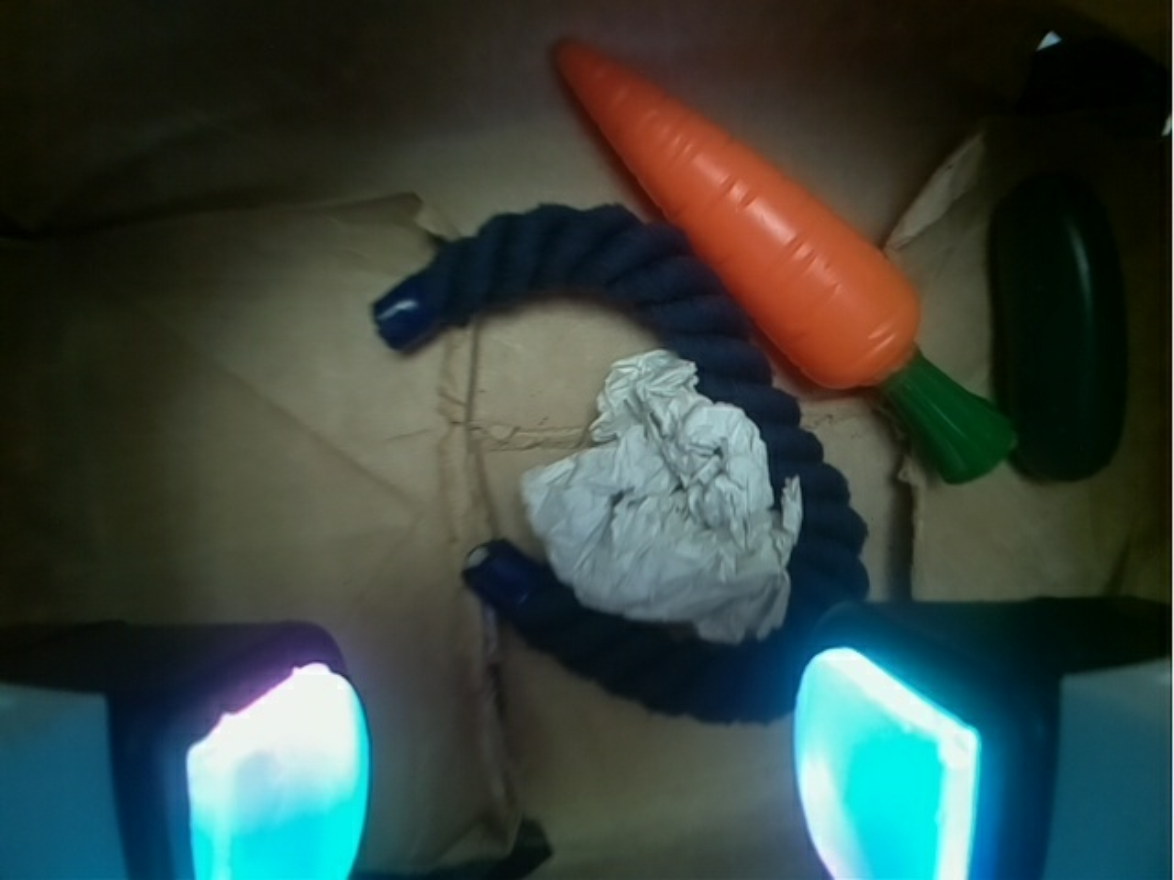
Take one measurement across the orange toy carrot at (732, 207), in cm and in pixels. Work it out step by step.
Physical span ≈ 13.2 cm
Edge pixels: (565, 40), (992, 467)
Span in the image = √((992 - 565)² + (467 - 40)²) = 604 px
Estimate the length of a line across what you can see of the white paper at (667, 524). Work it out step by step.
Physical span ≈ 4.7 cm
Edge pixels: (589, 606), (757, 431)
Span in the image = √((757 - 589)² + (606 - 431)²) = 243 px
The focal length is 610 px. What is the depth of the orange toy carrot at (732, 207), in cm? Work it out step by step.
Distance = focal length · physical span / span in the image = 610 · 13.2 / 604 = 13.3 cm
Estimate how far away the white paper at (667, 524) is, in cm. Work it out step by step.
Distance = focal length · physical span / span in the image = 610 · 4.7 / 243 = 11.8 cm
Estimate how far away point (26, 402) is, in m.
0.13
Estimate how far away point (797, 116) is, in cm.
14.1
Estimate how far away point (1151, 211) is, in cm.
12.9
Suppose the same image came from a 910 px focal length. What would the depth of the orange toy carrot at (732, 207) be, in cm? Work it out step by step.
Distance = focal length · physical span / span in the image = 910 · 13.2 / 604 = 19.9 cm
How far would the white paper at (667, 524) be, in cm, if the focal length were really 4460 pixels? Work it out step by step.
Distance = focal length · physical span / span in the image = 4460 · 4.7 / 243 = 86.3 cm
